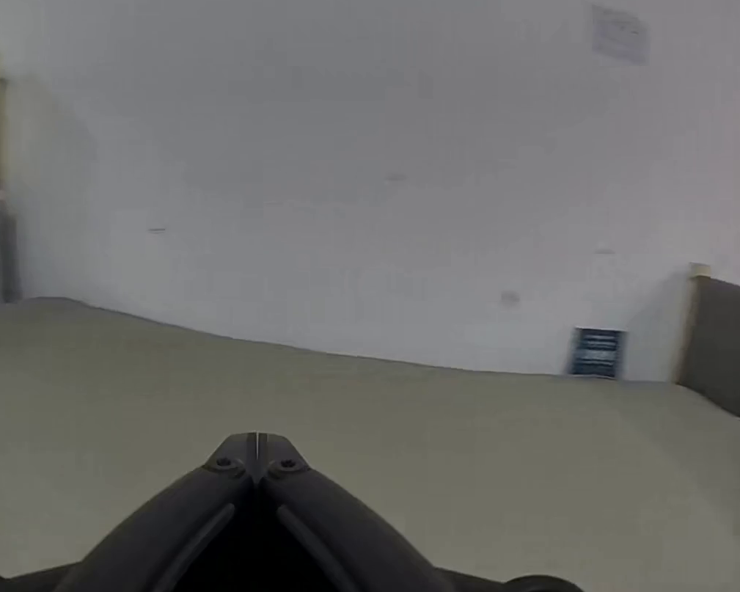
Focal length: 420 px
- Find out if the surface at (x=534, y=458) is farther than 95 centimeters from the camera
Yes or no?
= no
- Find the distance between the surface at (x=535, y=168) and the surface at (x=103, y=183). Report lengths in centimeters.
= 130.5
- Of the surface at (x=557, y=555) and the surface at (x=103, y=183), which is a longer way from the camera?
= surface at (x=103, y=183)
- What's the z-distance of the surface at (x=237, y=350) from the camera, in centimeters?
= 104.3
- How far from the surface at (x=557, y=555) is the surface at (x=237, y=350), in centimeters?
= 86.3
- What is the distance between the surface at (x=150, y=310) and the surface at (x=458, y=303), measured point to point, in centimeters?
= 92.4
